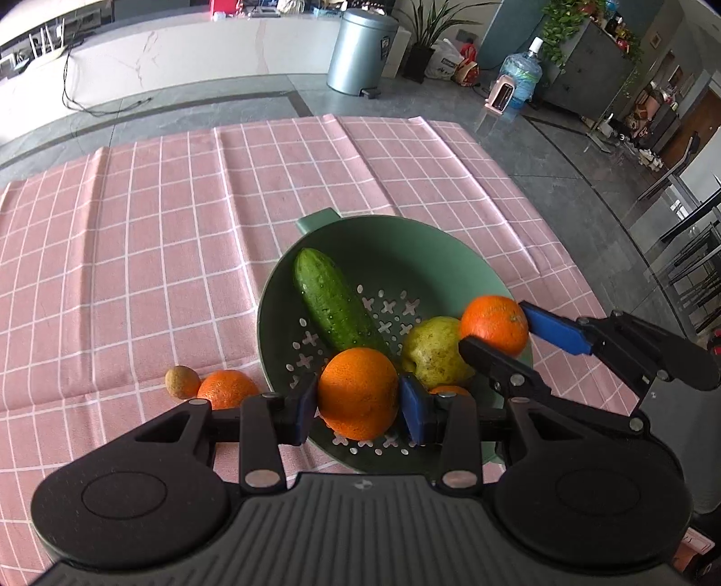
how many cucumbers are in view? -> one
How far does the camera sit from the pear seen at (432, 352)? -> About 23.3 centimeters
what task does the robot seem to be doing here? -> moving fruit into or out of a green bowl
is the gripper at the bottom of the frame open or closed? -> closed around an orange fruit
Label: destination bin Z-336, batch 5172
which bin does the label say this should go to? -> Z-336
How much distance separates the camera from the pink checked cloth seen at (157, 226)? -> About 28.8 centimeters
